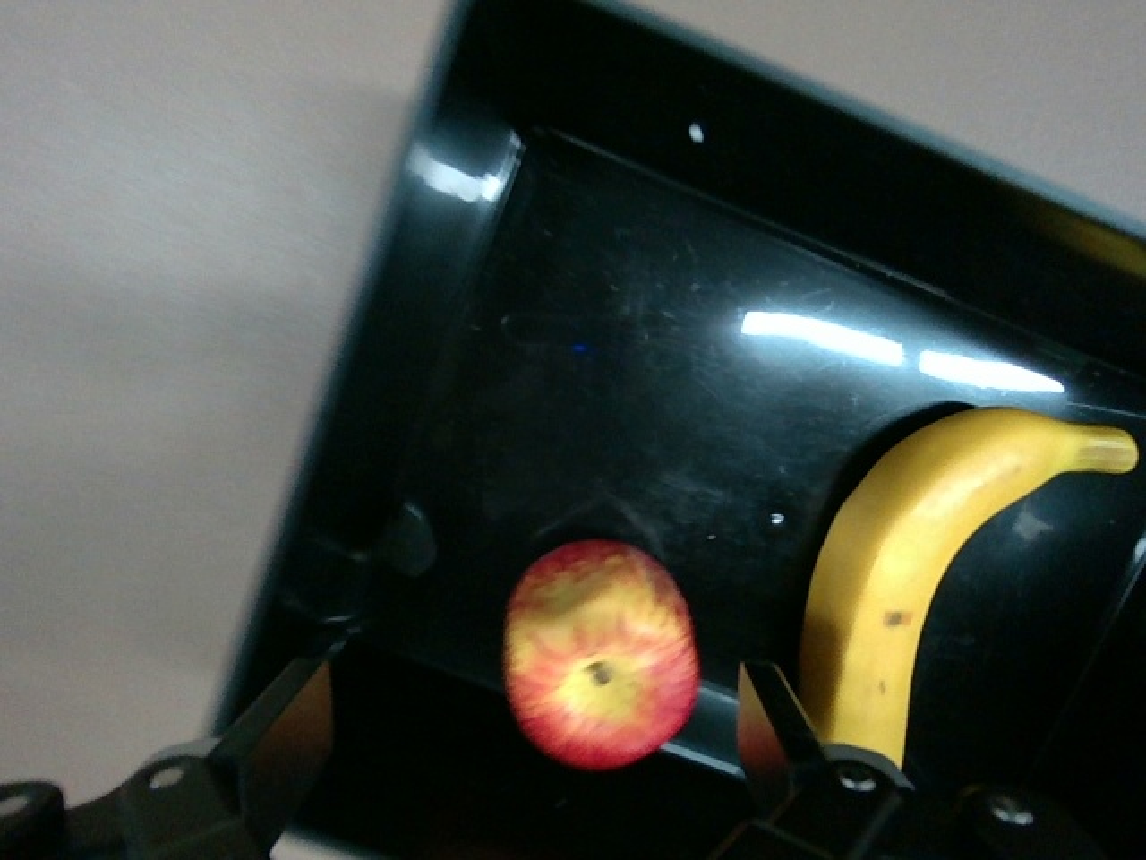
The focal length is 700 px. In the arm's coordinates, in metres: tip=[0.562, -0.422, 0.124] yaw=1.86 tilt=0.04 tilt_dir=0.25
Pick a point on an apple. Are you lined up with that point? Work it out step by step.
Apple: pixel (600, 654)
Going straight down, the gripper lands at: (548, 598)
Offset right in the image: about 0.018 m
Offset up in the image: about -0.015 m
Image right, in the arm's axes = (cos(yaw), sin(yaw)) = (cos(1.86), sin(1.86)) = (-0.285, 0.958)
Image up, in the arm's axes = (-sin(yaw), cos(yaw)) = (-0.958, -0.285)
Move = offset right * image right + offset up * image up = 0.018 * (-0.285, 0.958) + (-0.015) * (-0.958, -0.285) = (0.009, 0.022) m
Goal = tip + move = (0.562, -0.422) + (0.009, 0.022) = (0.571, -0.400) m
Length of the move = sqrt(0.009^2 + 0.022^2) = 0.024 m
Lined up (within 0.02 m)? 0.024 >= 0.02, so no
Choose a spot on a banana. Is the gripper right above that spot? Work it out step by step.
Banana: pixel (896, 556)
Going straight down, the gripper lands at: (548, 598)
Offset right in the image: about 0.122 m
Offset up in the image: about 0.007 m
Image right, in the arm's axes = (cos(yaw), sin(yaw)) = (cos(1.86), sin(1.86)) = (-0.285, 0.958)
Image up, in the arm's axes = (-sin(yaw), cos(yaw)) = (-0.958, -0.285)
Move = offset right * image right + offset up * image up = 0.122 * (-0.285, 0.958) + 0.007 * (-0.958, -0.285) = (-0.041, 0.115) m
Goal = tip + move = (0.562, -0.422) + (-0.041, 0.115) = (0.521, -0.307) m
Length of the move = sqrt((-0.041)^2 + 0.115^2) = 0.122 m
Lined up (within 0.02 m)? 0.122 >= 0.02, so no
